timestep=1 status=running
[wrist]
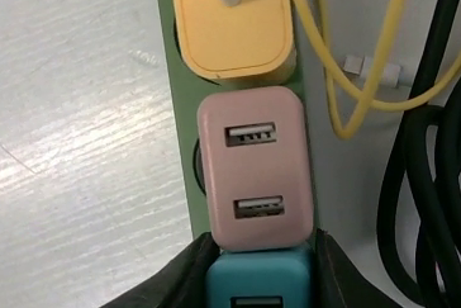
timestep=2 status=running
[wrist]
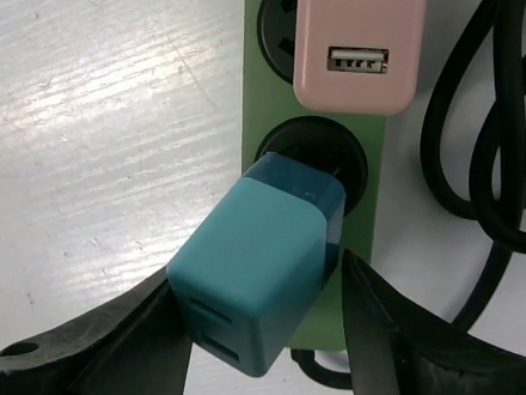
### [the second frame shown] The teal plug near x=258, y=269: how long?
Looks like 0.055 m.

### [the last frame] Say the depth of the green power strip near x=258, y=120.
Maybe 0.141 m.

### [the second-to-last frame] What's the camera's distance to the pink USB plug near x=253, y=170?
The camera is 0.114 m from the pink USB plug near x=253, y=170.

